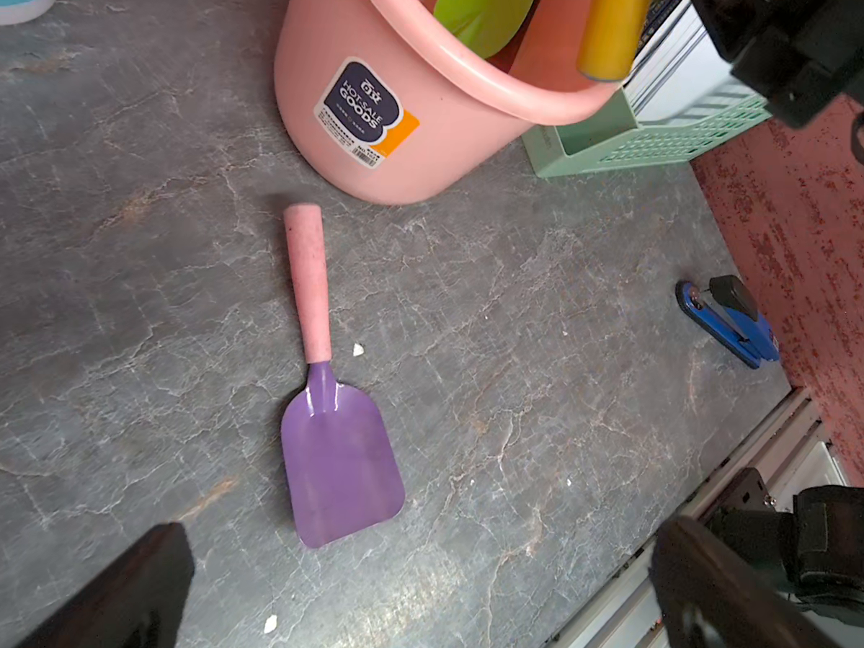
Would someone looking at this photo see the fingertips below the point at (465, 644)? no
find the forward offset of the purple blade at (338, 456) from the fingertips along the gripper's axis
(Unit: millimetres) 167 mm
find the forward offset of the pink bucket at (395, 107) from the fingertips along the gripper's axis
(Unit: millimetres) 224 mm
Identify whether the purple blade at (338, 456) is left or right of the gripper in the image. left
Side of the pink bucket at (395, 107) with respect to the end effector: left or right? left
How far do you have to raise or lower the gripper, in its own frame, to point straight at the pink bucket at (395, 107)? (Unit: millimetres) up by 39 mm
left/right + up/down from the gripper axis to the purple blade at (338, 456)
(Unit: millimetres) left by 54 mm; down by 155 mm
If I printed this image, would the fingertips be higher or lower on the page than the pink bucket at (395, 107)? lower
